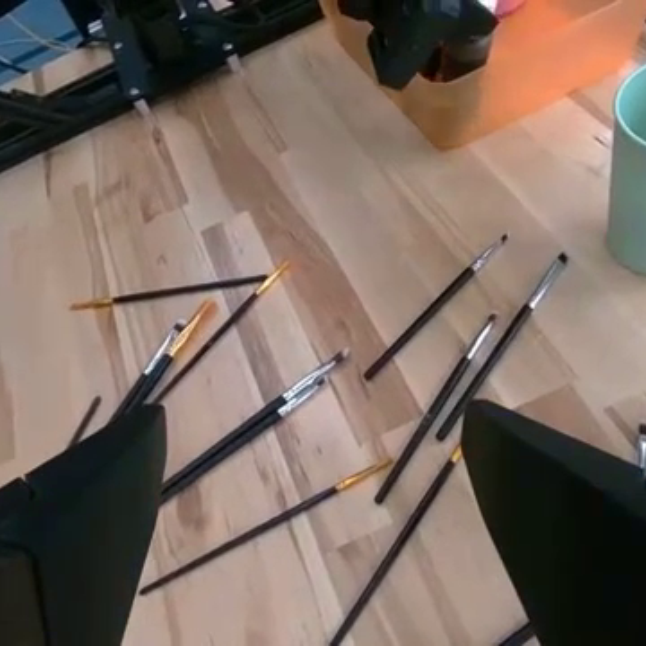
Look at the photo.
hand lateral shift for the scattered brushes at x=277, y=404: 6 millimetres to the left
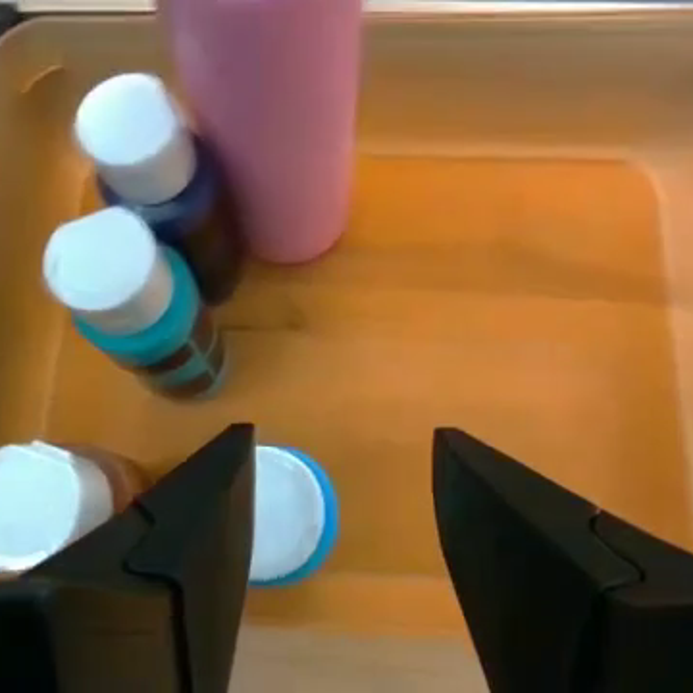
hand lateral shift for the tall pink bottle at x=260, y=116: 16 millimetres to the left
